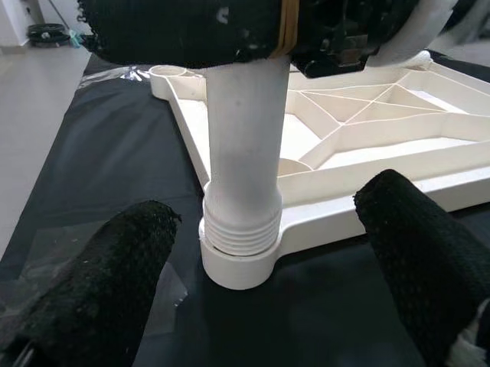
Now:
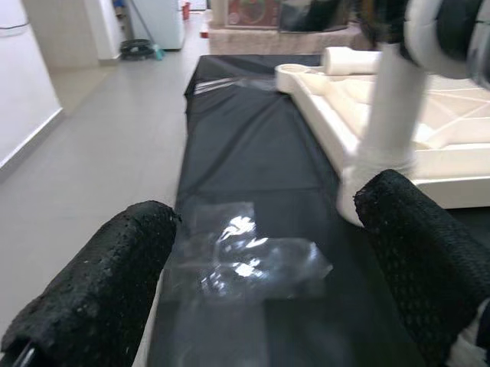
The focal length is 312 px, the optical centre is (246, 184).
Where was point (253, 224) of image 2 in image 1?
hidden
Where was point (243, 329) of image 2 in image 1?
hidden
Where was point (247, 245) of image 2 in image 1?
hidden
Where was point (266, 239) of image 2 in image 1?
hidden
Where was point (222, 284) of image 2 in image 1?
hidden
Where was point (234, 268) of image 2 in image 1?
hidden
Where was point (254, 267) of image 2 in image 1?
hidden
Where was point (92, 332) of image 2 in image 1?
on the gripper
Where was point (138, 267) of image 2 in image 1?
on the gripper
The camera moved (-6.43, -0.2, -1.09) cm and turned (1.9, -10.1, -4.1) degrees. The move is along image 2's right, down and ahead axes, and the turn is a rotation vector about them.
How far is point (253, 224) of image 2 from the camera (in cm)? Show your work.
Match in image 1: hidden, so can't triangulate
Depth ≈ 27.5 cm
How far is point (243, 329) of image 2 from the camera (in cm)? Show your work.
Match in image 1: hidden, so can't triangulate
Depth ≈ 19.8 cm
